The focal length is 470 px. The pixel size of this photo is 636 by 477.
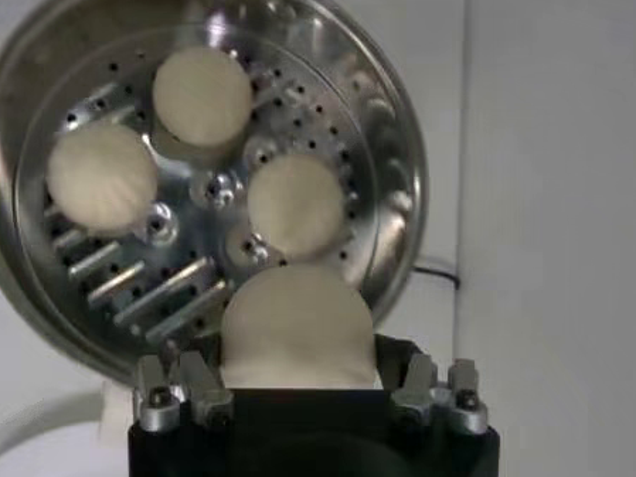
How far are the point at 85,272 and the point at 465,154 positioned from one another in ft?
1.580

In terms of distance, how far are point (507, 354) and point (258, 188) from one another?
31.8 cm

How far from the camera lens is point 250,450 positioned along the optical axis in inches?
5.16

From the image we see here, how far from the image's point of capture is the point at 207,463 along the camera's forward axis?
12.5cm

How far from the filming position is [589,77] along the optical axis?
1.468 feet

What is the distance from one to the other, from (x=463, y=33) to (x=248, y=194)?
467 mm

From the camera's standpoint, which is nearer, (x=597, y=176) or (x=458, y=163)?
(x=597, y=176)

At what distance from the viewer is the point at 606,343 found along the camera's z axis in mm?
388

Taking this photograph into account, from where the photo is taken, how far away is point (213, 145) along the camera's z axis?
0.355m

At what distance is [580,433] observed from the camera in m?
0.398

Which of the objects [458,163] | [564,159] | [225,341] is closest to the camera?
[225,341]

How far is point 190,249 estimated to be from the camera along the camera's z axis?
0.347 metres

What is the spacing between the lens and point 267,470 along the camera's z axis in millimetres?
123

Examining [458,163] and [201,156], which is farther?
[458,163]

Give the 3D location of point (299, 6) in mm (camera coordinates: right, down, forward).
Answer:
(-14, -172, 341)

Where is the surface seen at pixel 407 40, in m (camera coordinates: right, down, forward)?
(0.117, -0.263, 0.625)

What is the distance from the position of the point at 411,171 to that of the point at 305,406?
0.221 meters

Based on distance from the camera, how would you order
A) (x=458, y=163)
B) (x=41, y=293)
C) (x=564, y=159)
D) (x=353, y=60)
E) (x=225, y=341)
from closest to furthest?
(x=225, y=341)
(x=41, y=293)
(x=353, y=60)
(x=564, y=159)
(x=458, y=163)

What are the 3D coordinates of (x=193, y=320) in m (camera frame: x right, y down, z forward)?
(-0.094, 0.061, 0.340)

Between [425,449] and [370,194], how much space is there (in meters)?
0.267

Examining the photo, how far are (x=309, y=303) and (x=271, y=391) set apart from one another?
0.067 meters

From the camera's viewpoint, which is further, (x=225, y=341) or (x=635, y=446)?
(x=635, y=446)

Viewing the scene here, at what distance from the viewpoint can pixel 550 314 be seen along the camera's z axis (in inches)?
17.60
